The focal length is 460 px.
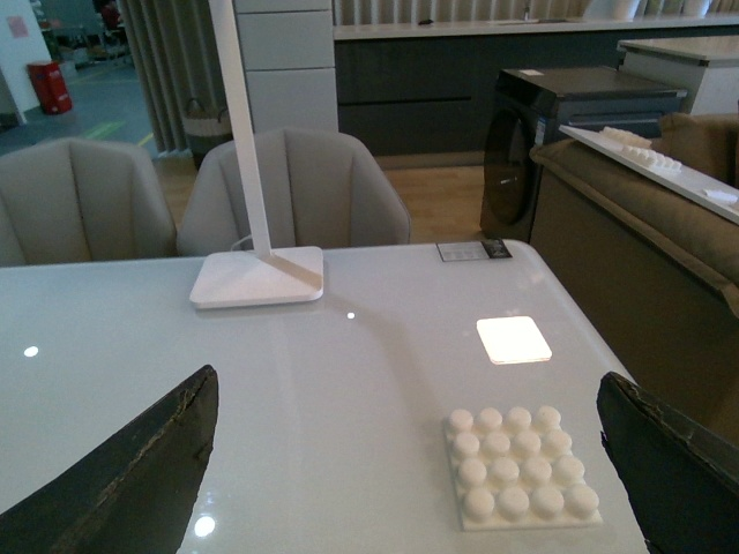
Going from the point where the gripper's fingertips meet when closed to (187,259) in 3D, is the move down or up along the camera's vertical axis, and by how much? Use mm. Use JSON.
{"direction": "up", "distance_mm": 68}

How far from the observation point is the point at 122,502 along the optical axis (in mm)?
67

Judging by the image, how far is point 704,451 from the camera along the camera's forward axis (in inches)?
2.89

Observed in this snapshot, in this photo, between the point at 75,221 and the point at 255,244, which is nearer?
the point at 255,244

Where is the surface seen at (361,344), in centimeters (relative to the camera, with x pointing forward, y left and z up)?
(67.0, 1.1, -9.0)

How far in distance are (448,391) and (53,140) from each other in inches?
39.79

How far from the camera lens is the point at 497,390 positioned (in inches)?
23.11

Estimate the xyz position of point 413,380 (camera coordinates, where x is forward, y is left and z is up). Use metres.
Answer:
(0.607, -0.059, -0.129)

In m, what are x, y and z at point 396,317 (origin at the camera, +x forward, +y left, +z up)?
(0.723, -0.043, -0.056)

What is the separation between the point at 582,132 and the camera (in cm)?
165.4

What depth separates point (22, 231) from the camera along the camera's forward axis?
1010 millimetres

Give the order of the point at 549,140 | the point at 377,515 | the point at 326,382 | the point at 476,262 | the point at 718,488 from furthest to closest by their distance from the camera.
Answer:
the point at 549,140 → the point at 476,262 → the point at 326,382 → the point at 377,515 → the point at 718,488

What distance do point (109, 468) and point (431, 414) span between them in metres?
0.517

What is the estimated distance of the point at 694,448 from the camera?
0.244ft

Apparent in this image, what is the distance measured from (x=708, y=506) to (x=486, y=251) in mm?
857

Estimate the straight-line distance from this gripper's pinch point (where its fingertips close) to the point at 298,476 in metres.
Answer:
0.439

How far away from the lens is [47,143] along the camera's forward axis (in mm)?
996

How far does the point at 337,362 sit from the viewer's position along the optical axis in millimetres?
637

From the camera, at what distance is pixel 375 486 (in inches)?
18.74

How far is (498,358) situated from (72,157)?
0.989 metres

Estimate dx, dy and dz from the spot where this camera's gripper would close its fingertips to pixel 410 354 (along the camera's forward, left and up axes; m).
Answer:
(0.549, -0.050, -0.080)

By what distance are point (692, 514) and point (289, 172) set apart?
42.35 inches

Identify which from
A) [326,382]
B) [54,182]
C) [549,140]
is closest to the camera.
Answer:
[326,382]

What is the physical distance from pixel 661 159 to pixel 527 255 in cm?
80.4

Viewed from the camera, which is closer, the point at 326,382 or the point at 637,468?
the point at 637,468

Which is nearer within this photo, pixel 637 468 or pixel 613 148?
pixel 637 468

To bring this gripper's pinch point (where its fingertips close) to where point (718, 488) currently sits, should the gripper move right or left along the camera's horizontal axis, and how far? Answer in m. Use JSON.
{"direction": "right", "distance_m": 0.045}
